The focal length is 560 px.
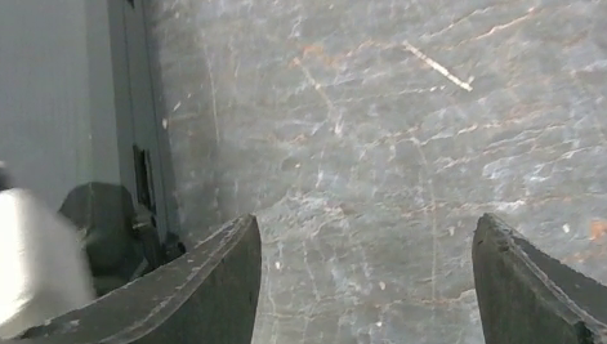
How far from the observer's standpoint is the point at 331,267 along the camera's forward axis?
1.217 ft

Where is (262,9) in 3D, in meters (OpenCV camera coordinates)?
(-0.034, -0.141, 0.487)

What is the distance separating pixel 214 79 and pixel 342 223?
0.171 metres

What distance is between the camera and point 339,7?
46.5cm

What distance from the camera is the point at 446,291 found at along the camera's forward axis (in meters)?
0.343

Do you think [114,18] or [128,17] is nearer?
[114,18]

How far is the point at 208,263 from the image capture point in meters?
0.109

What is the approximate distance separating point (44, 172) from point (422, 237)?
9.09 inches

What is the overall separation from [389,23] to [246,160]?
15.8 centimetres

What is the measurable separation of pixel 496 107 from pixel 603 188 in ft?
0.303

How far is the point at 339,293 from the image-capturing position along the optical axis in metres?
0.362

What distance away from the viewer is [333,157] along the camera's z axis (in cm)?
40.5

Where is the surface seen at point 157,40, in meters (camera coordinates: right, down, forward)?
(-0.125, -0.115, 0.503)

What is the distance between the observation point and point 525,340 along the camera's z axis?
0.094 meters

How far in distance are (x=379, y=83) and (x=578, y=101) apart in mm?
145

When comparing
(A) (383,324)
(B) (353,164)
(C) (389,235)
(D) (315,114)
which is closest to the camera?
(A) (383,324)

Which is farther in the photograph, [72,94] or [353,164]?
[353,164]

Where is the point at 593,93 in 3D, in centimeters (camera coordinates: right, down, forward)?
(20.5, -5.6, 37.1)

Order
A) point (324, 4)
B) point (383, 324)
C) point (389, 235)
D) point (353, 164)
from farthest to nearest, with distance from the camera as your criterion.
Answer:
1. point (324, 4)
2. point (353, 164)
3. point (389, 235)
4. point (383, 324)

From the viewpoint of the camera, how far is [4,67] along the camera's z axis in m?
0.384

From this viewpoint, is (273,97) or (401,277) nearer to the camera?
(401,277)

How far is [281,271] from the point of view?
1.246 ft

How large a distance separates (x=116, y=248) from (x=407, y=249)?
175 mm
